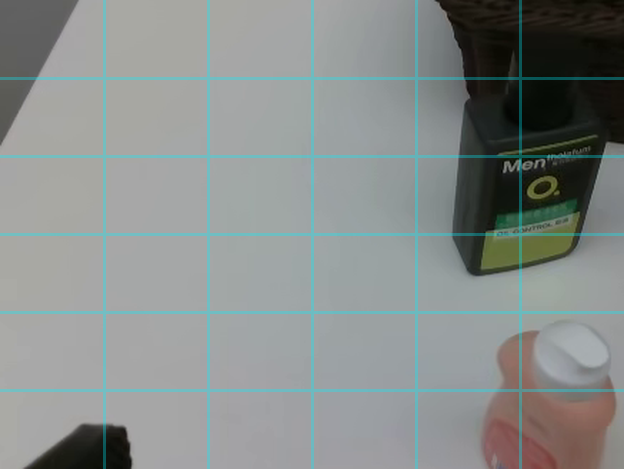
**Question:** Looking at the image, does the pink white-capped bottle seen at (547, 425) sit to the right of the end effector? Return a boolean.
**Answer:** true

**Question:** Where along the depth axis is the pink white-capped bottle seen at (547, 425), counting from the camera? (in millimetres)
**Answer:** 380 mm

